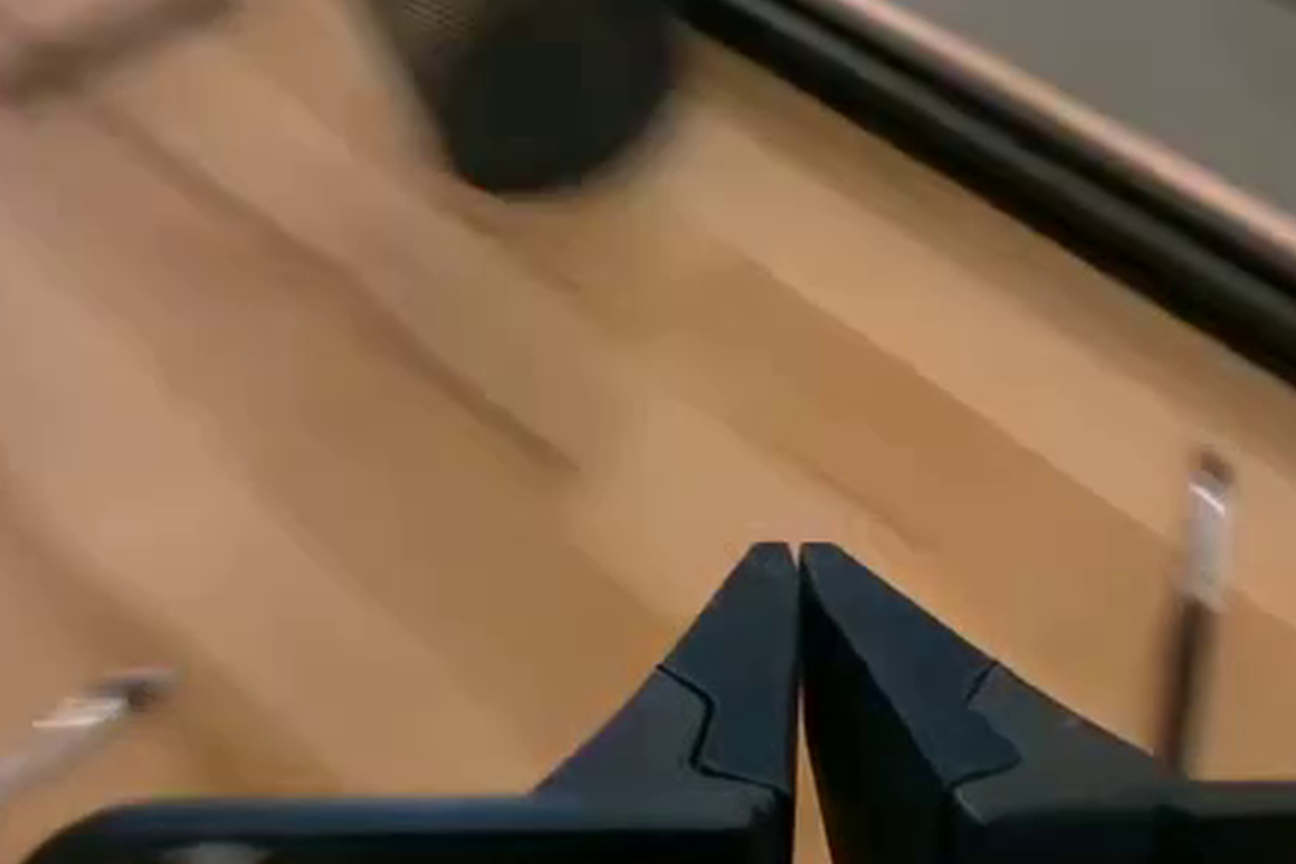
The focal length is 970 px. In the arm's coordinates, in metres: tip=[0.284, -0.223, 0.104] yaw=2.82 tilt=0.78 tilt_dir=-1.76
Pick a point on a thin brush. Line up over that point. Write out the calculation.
Thin brush: pixel (90, 713)
Spot straight below the gripper: (832, 718)
Error right in the picture ≈ -0.176 m
Error up in the picture ≈ 0.002 m
Picture right, in the arm's axes = (cos(yaw), sin(yaw)) = (cos(2.82), sin(2.82)) = (-0.949, 0.316)
Picture up, in the arm's axes = (-sin(yaw), cos(yaw)) = (-0.316, -0.949)
Move = error right × picture right + error up × picture up = -0.176 × (-0.949, 0.316) + 0.002 × (-0.316, -0.949) = (0.166, -0.058) m
Goal = tip + move = (0.284, -0.223) + (0.166, -0.058) = (0.450, -0.281) m
Distance to move = √(0.166² + (-0.058)²) = 0.176 m
Lined up already (within 0.02 m)? 0.176 ≥ 0.02, so no
